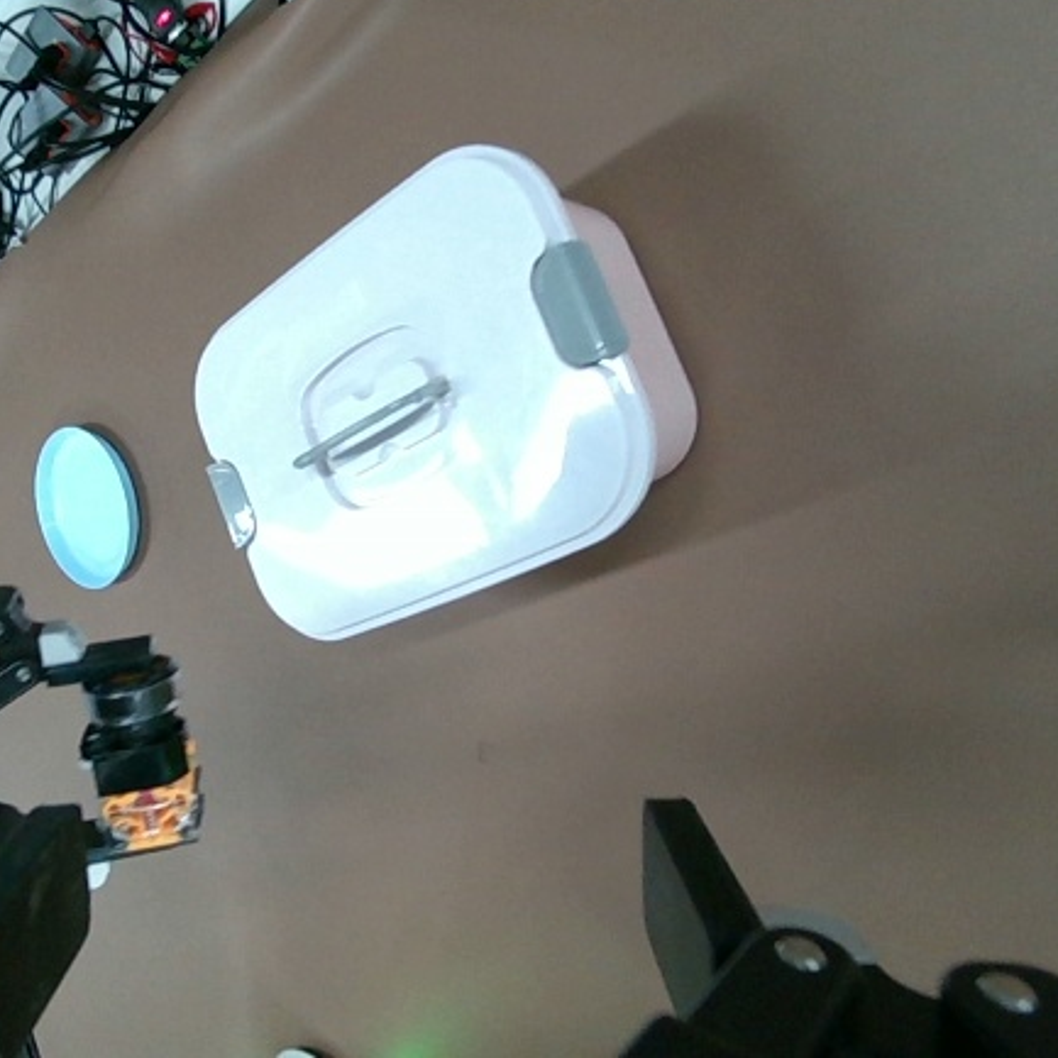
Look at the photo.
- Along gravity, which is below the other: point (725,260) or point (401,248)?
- point (725,260)
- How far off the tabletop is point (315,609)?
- 0.154 m
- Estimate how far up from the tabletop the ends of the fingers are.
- 0.488 m
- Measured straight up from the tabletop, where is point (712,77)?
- 0.000 m
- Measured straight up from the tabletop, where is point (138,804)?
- 0.424 m
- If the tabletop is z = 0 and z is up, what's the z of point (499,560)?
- 0.151 m
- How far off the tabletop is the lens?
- 0.600 m
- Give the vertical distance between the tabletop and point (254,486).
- 0.156 m
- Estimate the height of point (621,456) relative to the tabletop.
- 0.152 m
